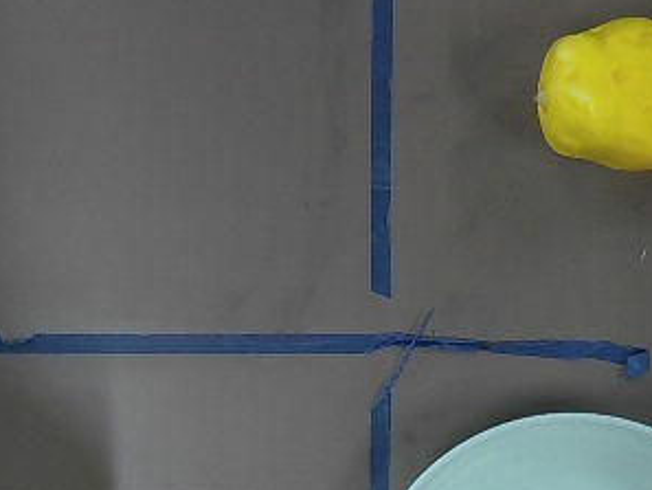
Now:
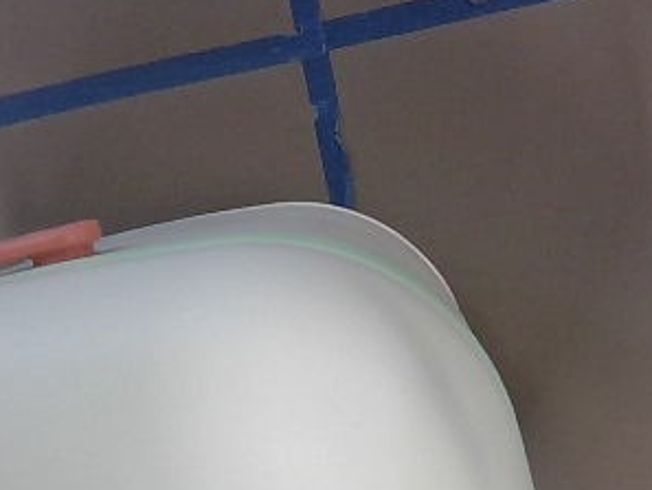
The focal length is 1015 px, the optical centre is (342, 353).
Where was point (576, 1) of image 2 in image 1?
[73, 357]
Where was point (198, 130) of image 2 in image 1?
out of view
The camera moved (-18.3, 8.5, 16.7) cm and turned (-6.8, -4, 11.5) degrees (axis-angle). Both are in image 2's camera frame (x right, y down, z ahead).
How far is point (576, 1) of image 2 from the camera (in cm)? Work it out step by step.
Match in image 1: (73, 357)
Lens distortion: small
Without the rotation = (73, 357) rotated by (6.8, 4, -11.5) degrees = (141, 284)
Shift in x = 141 - 576 = -435 px
Pixels from centre = 141 - 342 = -201 px
Depth = (focal length * move right - pixels from centre * move ahead) / shift = (1015 * (-18.3) - (-201) * 16.7) / (-435) = (-18574.5 - (-3356.7)) / (-435) = -15217.8 / (-435) = 35.0 cm
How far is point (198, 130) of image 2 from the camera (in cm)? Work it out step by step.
Match in image 1: out of view, so can't triangulate
Depth by eye ~ 36.4 cm
